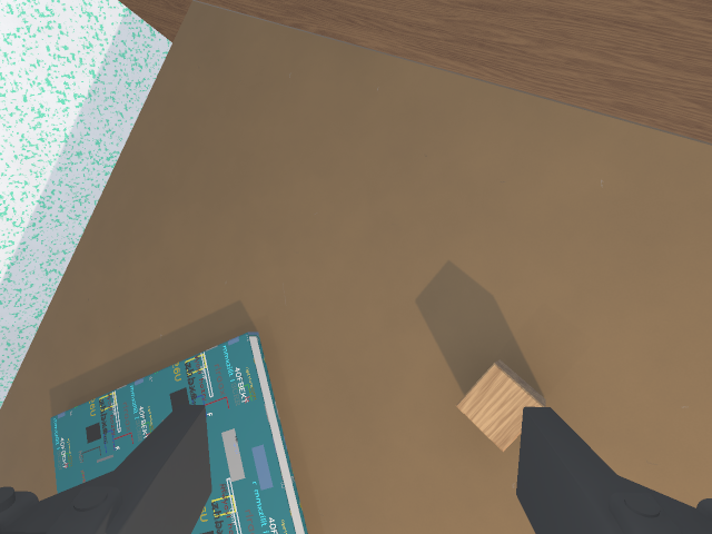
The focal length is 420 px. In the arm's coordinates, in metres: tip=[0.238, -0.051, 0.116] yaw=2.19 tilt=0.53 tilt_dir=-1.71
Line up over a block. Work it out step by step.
Block: at (500, 404)
Spot straight below the gripper: (471, 381)
Offset right in the image ≈ 0.018 m
Offset up in the image ≈ -0.007 m
Image right, in the arm's axes = (cos(yaw), sin(yaw)) = (cos(2.19), sin(2.19)) = (-0.580, 0.814)
Image up, in the arm's axes = (-sin(yaw), cos(yaw)) = (-0.814, -0.580)
Move = offset right × image right + offset up × image up = 0.018 × (-0.580, 0.814) + (-0.007) × (-0.814, -0.580) = (-0.005, 0.019) m
New position = tip + move = (0.238, -0.051) + (-0.005, 0.019) = (0.233, -0.032) m
Length of the move = √((-0.005)² + 0.019²) = 0.01965 m
Already lined up (within 0.02 m)? 0.01965 < 0.02, so yes
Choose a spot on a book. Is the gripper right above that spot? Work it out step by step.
Book: at (233, 429)
Spot straight below the gripper: (471, 381)
Offset right in the image ≈ -0.165 m
Offset up in the image ≈ -0.041 m
Image right, in the arm's axes = (cos(yaw), sin(yaw)) = (cos(2.19), sin(2.19)) = (-0.580, 0.814)
Image up, in the arm's axes = (-sin(yaw), cos(yaw)) = (-0.814, -0.580)
Move = offset right × image right + offset up × image up = -0.165 × (-0.580, 0.814) + (-0.041) × (-0.814, -0.580) = (0.129, -0.111) m
New position = tip + move = (0.238, -0.051) + (0.129, -0.111) = (0.367, -0.162) m
Length of the move = √(0.129² + (-0.111)²) = 0.170 m
Lined up (within 0.02 m)? 0.170 ≥ 0.02, so no
